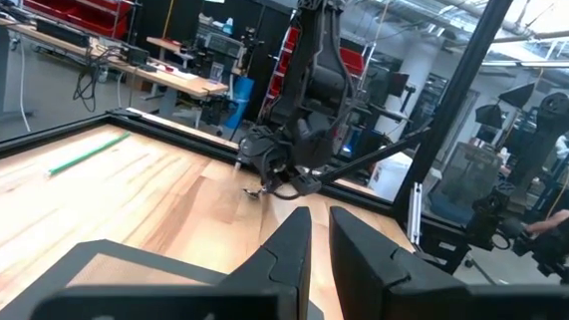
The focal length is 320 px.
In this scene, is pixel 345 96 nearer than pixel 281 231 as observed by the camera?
No

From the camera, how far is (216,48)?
129.99 inches

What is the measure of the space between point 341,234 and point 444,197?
369.0 centimetres

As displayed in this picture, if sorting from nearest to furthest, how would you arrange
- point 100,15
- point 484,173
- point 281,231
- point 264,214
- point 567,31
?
1. point 281,231
2. point 264,214
3. point 484,173
4. point 567,31
5. point 100,15

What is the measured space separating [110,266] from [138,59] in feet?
6.83

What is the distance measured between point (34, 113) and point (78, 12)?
2.35 meters

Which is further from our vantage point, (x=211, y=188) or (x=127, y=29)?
(x=127, y=29)

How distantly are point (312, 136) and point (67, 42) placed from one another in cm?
217.3

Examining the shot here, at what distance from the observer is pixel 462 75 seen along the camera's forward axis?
71.9cm

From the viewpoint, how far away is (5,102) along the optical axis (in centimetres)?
271.3

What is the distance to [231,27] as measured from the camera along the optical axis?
4.50 meters

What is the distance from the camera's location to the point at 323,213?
68.7 cm

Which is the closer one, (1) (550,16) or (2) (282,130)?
(2) (282,130)

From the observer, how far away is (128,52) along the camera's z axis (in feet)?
6.79

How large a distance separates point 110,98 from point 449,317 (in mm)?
3686

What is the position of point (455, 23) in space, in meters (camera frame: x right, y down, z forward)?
(2.439, -1.942, 4.537)

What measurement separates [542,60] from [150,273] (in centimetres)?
551.0

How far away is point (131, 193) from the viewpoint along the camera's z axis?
1.652ft

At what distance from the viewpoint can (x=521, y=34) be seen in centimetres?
418.2

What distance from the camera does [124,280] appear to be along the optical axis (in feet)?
1.11

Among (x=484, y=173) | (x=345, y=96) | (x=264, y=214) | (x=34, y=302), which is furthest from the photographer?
(x=484, y=173)

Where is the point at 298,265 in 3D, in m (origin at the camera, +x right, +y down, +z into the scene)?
(0.003, 0.022, 0.066)

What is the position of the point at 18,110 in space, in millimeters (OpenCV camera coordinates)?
(-2254, -422, 2777)
